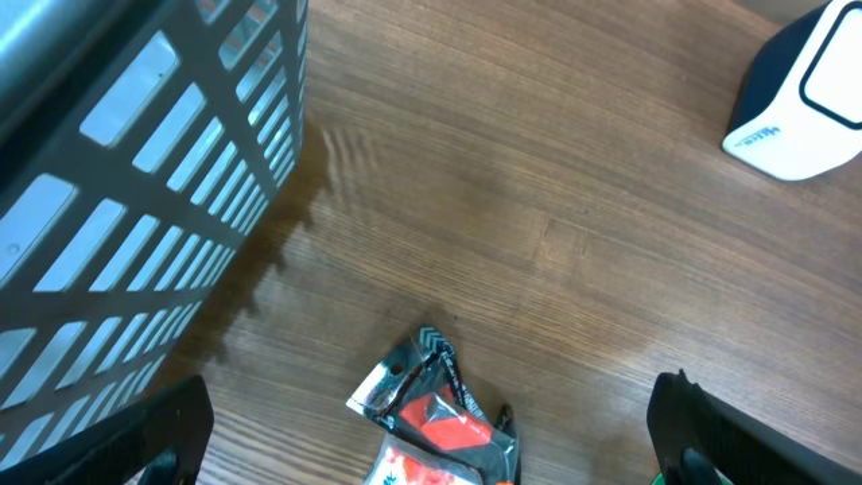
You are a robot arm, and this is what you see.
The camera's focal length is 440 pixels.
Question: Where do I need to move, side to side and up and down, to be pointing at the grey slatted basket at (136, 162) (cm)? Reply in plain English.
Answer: The offset is 7 cm to the left and 4 cm up.

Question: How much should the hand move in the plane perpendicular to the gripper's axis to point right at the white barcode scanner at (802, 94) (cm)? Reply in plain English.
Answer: It needs 29 cm to the right and 3 cm up.

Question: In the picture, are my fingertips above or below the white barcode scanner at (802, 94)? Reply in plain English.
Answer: In the picture, the fingertips are below the white barcode scanner at (802, 94).

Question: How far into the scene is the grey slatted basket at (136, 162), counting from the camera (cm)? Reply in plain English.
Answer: Depth: 11 cm.

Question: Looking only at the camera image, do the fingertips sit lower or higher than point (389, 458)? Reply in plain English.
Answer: In the camera image, the fingertips appear higher than point (389, 458).

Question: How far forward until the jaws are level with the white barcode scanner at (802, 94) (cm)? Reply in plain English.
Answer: 29 cm more.

